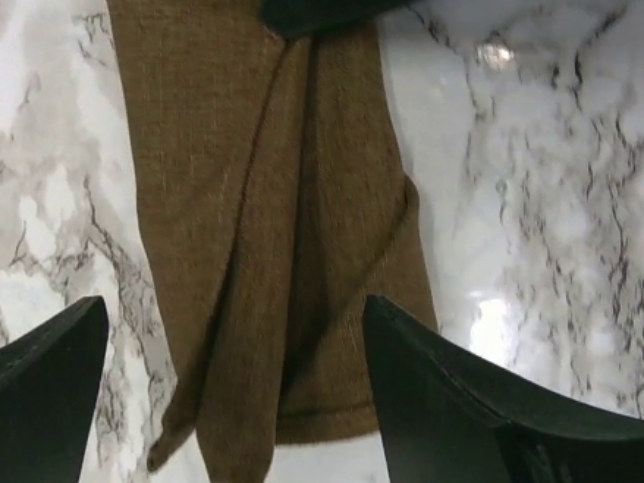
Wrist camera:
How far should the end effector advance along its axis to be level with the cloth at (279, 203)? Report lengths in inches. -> 1.8 in
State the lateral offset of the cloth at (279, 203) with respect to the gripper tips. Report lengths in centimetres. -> 1.4 cm right
